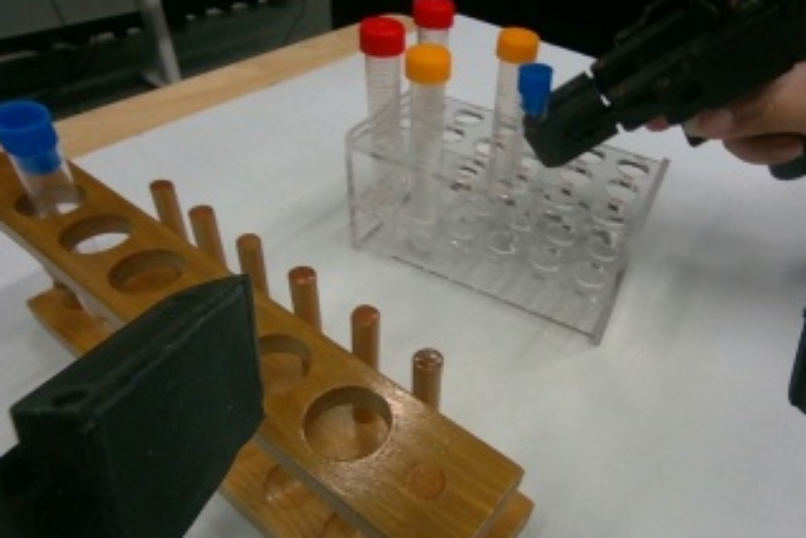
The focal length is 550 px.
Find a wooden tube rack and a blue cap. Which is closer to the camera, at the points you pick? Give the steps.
Wooden tube rack: pixel (381, 498), depth ≈ 13.1 cm
Blue cap: pixel (16, 118), depth ≈ 17.6 cm
Comparison: 13.1 < 17.6
Answer: wooden tube rack
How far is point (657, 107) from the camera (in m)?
0.239
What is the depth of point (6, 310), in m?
0.269
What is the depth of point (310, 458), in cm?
13.7
